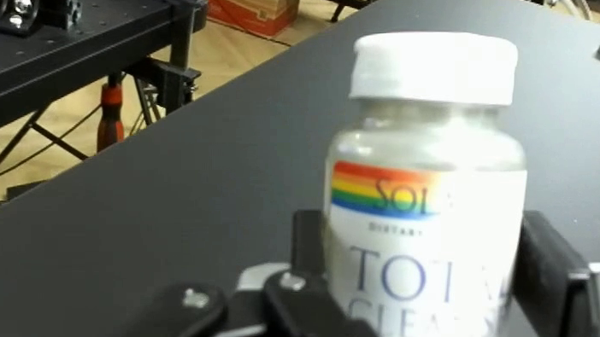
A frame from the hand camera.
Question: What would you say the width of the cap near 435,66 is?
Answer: My estimate is 0.015 m.

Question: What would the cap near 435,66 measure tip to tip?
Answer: Roughly 0.037 m.

